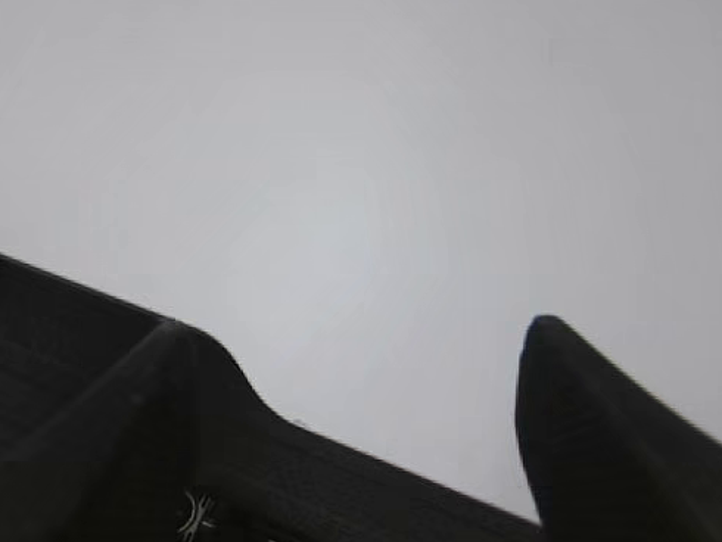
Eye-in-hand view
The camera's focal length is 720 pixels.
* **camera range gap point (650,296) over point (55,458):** 0.255 metres.
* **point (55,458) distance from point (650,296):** 0.304 metres.
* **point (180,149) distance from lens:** 0.381 metres.
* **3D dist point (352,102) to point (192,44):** 0.100 metres.
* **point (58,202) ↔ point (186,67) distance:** 0.101 metres.
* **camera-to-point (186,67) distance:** 0.398 metres.
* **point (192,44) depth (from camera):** 0.403 metres.
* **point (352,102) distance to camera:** 0.383 metres.
